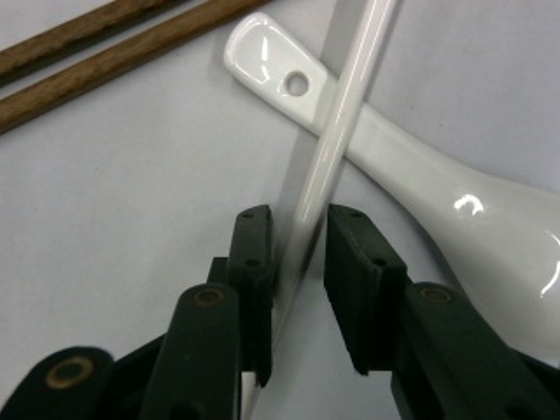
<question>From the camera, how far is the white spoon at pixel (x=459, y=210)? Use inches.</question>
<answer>Approximately 4.1 inches.</answer>
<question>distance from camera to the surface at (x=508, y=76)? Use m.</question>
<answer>Looks like 0.107 metres.</answer>
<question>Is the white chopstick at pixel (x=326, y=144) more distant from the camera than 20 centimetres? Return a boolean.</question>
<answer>false</answer>
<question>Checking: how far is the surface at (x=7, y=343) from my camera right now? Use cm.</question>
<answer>The depth is 11.2 centimetres.</answer>
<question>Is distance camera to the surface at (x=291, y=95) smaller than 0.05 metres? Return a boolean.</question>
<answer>false</answer>
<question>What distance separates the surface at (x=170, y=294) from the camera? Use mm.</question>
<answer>Close to 112 millimetres.</answer>
